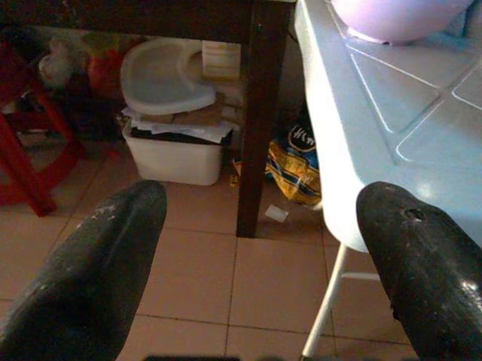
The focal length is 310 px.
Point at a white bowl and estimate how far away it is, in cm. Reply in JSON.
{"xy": [384, 20], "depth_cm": 27.9}
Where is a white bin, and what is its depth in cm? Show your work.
Pixel: (176, 162)
Edges: (129, 148), (219, 172)
Apparent span = √((219 - 129)² + (172 - 148)²) = 93 px
Real span ≈ 30.2 cm
Distance = focal length × real span / apparent span = 310 × 30.2 / 93 = 100.7 cm
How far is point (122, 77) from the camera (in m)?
1.018
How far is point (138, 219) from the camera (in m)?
0.077
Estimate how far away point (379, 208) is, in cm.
8.9
